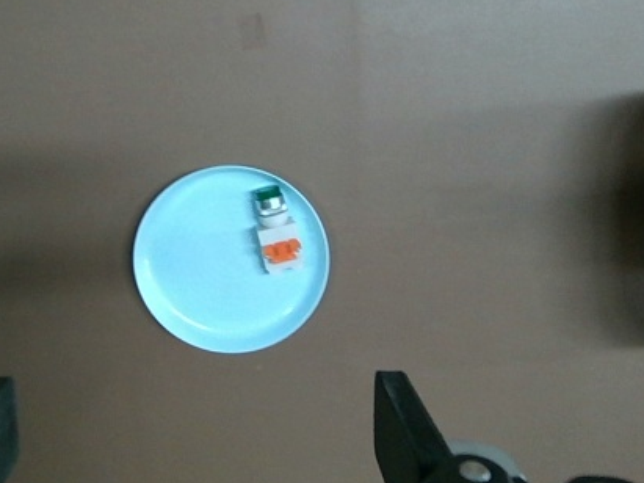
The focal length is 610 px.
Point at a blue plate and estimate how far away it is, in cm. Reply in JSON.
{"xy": [206, 284], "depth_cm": 59.0}
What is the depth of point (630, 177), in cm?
57.7
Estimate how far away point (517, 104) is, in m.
0.567
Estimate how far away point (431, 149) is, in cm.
57.4
